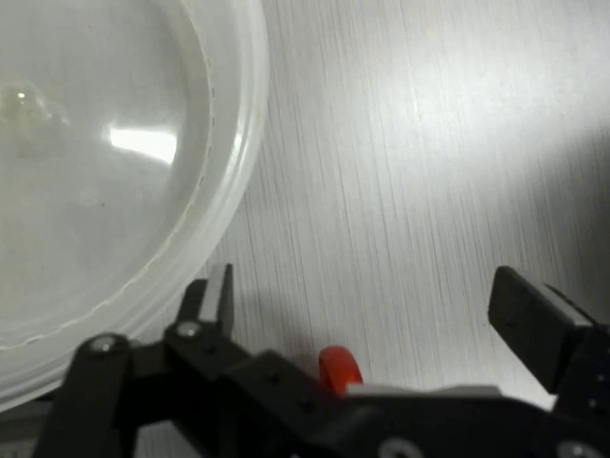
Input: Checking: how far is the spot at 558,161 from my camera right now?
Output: That's 27.2 centimeters.
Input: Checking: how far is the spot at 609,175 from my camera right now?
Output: That's 27.4 centimeters.
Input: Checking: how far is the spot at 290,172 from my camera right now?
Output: That's 25.4 centimeters.
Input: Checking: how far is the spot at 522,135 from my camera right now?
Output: That's 27.0 centimeters.
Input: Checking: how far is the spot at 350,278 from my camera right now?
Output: That's 25.2 centimeters.
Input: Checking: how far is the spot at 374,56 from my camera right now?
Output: That's 26.5 centimeters.
